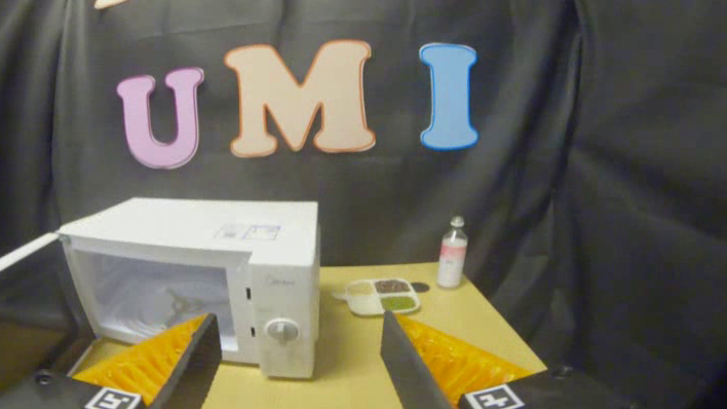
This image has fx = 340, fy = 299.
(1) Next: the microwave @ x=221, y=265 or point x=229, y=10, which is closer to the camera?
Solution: The microwave @ x=221, y=265.
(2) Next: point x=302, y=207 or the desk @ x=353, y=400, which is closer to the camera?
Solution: The desk @ x=353, y=400.
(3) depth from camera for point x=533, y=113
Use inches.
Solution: 30.6 inches.
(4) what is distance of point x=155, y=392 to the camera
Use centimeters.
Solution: 7.2 centimeters.
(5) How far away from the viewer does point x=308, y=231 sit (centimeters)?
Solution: 47.8 centimeters.
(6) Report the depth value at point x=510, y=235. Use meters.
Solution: 0.888 meters.
